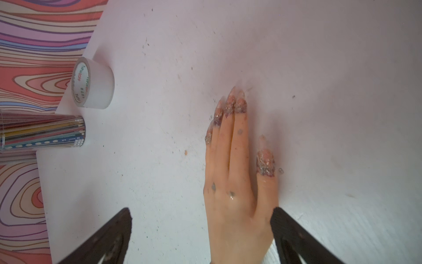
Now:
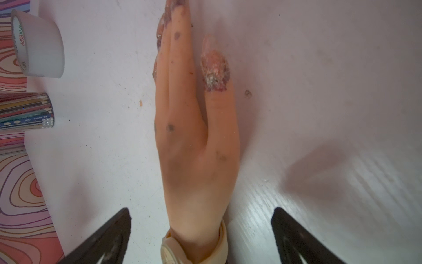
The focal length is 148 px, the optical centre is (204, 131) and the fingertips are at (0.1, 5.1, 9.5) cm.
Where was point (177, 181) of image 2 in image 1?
[231, 232]
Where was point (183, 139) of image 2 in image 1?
[240, 203]
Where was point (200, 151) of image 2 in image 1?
[250, 213]
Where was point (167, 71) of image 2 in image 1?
[229, 151]
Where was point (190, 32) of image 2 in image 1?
[248, 129]
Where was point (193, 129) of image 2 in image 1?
[245, 196]
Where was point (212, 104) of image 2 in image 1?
[263, 184]
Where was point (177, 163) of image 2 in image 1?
[233, 219]
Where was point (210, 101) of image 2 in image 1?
[262, 182]
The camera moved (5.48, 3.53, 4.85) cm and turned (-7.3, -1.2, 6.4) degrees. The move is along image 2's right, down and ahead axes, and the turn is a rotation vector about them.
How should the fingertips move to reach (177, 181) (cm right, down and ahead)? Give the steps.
Same point in image 1: (231, 232)
Lens distortion: small
Without the rotation = (231, 232) rotated by (7.3, 1.2, -6.4) degrees = (242, 203)
Shift in x = 242 - 177 = 65 px
Pixels from centre = 242 - 204 = 38 px
Depth = (focal length * move right - pixels from centre * move ahead) / shift = (148 * 5.48 - 38 * 4.85) / 65 = (811.04 - 184.3) / 65 = 626.74 / 65 = 9.6 cm
Right of the camera ~ -1.7 cm
Down from the camera ~ 3.0 cm
Offset = (right, down, depth) - fingertips = (-1.7, 3.0, 9.6) - (0.1, 5.1, 9.5) = (-1.8, -2.1, 0.1) cm
Between the fingers? maybe
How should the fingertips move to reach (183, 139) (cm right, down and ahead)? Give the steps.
Same point in image 1: (240, 203)
Lens distortion: small
Without the rotation = (240, 203) rotated by (7.3, 1.2, -6.4) degrees = (248, 177)
Shift in x = 248 - 183 = 65 px
Pixels from centre = 248 - 204 = 44 px
Depth = (focal length * move right - pixels from centre * move ahead) / shift = (148 * 5.48 - 44 * 4.85) / 65 = (811.04 - 213.4) / 65 = 597.64 / 65 = 9.2 cm
Right of the camera = (x - centre x) * depth / focal length = (183 - 204) * 9.2 / 148 = -1.3 cm
Down from the camera = (y - centre y) * depth / focal length = (139 - 131) * 9.2 / 148 = 0.5 cm
Offset = (right, down, depth) - fingertips = (-1.3, 0.5, 9.2) - (0.1, 5.1, 9.5) = (-1.4, -4.6, -0.3) cm
Between the fingers? no
